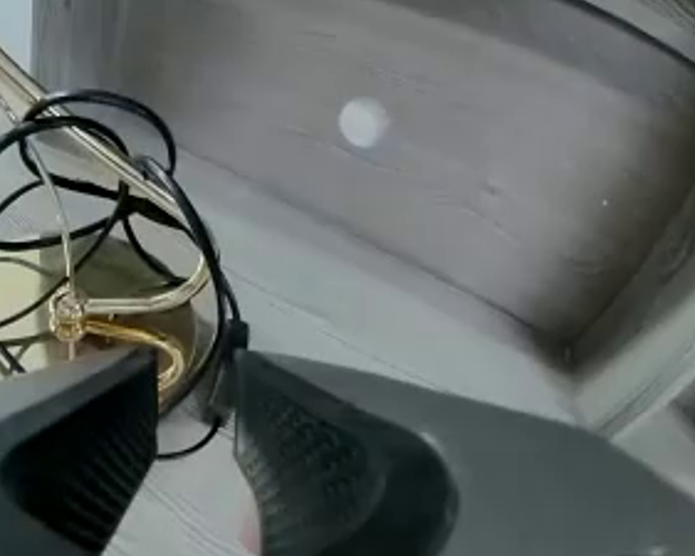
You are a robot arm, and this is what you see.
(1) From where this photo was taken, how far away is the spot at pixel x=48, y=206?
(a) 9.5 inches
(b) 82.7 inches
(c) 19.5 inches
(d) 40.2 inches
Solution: a
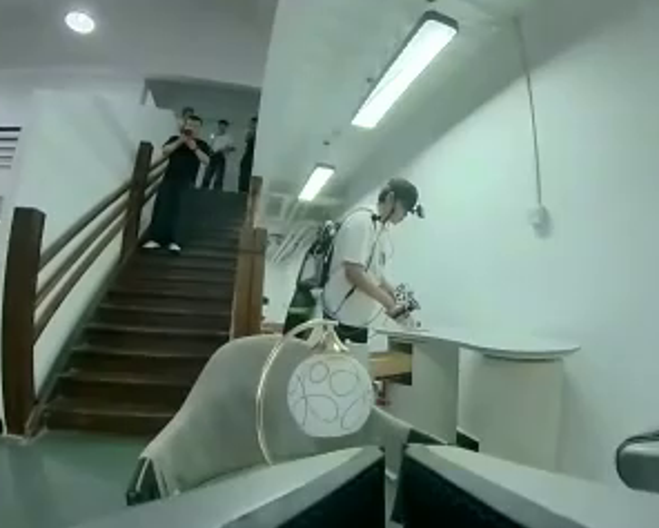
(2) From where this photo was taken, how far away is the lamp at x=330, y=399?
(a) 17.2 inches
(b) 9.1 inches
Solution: a
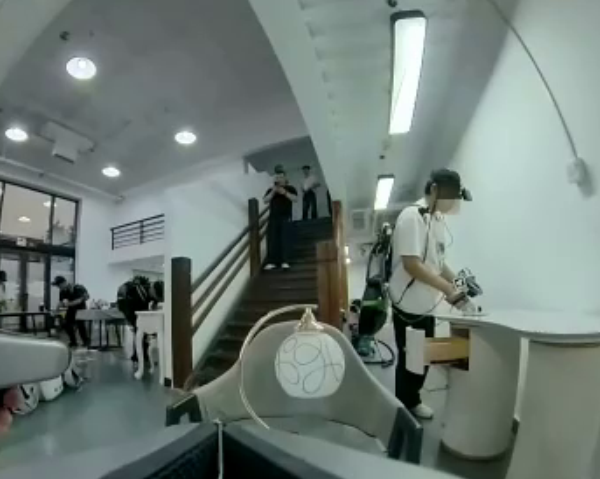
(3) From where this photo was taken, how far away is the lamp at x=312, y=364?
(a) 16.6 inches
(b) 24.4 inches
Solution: a
